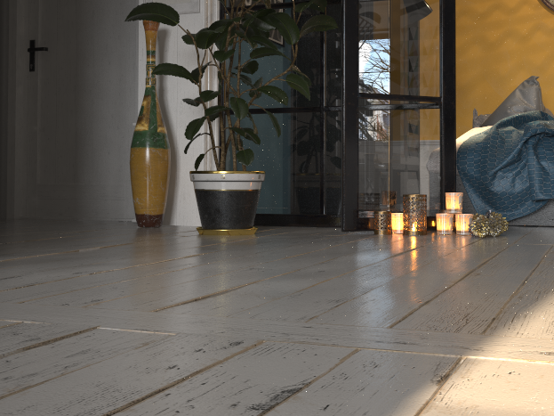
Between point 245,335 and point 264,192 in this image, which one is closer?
point 245,335

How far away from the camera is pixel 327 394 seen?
3.12 ft

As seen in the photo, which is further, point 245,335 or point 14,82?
point 14,82

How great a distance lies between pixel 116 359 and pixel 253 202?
2.55 metres

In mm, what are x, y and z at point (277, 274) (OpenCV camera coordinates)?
(1, 179, 2141)

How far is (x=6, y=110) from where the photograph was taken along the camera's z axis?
5211mm

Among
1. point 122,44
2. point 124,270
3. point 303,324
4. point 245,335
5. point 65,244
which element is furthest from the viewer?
point 122,44

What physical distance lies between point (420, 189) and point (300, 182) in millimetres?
715

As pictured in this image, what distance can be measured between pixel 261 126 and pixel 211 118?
541 mm

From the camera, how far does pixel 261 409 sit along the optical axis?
0.89 m

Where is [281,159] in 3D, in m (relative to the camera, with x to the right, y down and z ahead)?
(0.03, -0.26, 4.32)

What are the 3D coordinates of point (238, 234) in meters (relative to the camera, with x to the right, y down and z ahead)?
(-0.17, 0.12, 3.64)

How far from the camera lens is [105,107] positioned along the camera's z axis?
5.03m

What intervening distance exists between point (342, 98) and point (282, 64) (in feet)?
2.39

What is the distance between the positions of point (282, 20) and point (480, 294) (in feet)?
7.72

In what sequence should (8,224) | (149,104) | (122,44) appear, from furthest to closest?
(122,44), (8,224), (149,104)

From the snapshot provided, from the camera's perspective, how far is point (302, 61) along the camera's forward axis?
168 inches

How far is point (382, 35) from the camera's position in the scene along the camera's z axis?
12.4 ft

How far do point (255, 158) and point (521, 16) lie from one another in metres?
3.16

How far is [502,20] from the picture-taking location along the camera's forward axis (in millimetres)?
6379

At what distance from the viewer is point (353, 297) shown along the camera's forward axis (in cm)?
171

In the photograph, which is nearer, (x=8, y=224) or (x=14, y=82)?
(x=8, y=224)

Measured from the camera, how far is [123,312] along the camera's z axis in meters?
1.54
